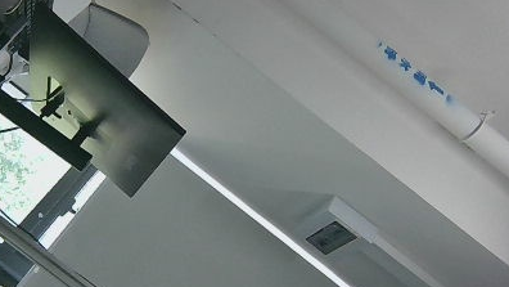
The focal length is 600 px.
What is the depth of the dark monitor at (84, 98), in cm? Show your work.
True size ≈ 31.3 cm
Edges: (30, 49), (158, 164)
Size in pixels = √((158 − 30)² + (164 − 49)²) = 172 px
Depth = focal length × true size / size in pixels = 600 × 31.3 / 172 = 109.2 cm
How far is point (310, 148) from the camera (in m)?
2.471
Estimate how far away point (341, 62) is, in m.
2.475
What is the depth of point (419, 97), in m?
2.412
